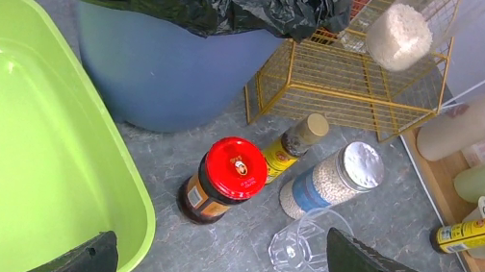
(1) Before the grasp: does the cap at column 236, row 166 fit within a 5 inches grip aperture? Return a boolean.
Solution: true
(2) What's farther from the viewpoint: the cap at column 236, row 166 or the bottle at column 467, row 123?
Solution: the bottle
